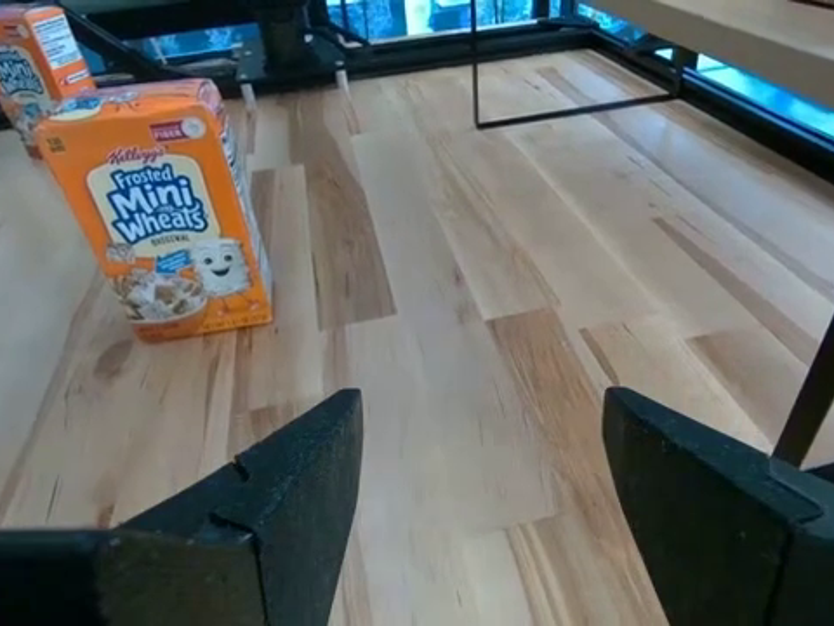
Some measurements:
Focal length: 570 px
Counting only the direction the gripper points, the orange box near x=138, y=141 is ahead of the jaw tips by 6.3 inches.
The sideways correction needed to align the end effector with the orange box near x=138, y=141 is 5.6 inches left.
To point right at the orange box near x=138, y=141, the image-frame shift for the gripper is up.
